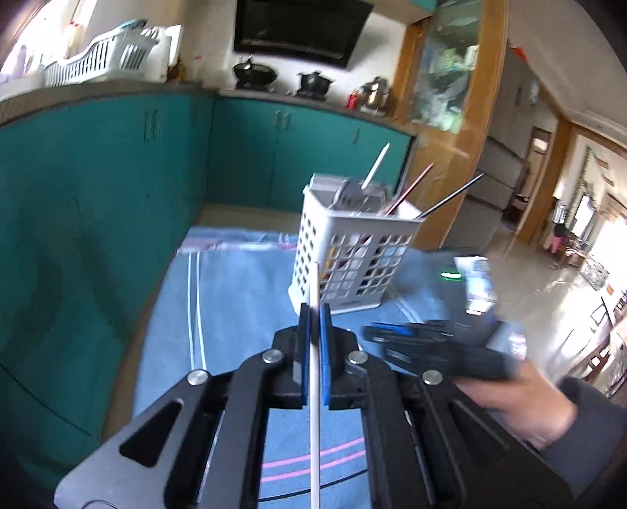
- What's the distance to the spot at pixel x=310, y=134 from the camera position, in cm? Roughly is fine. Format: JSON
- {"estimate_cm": 135}
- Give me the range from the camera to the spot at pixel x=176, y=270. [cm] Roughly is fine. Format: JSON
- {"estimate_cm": 33}
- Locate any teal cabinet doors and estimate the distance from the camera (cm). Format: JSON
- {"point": [118, 164], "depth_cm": 45}
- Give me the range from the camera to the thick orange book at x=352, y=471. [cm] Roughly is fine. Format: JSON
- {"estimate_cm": null}
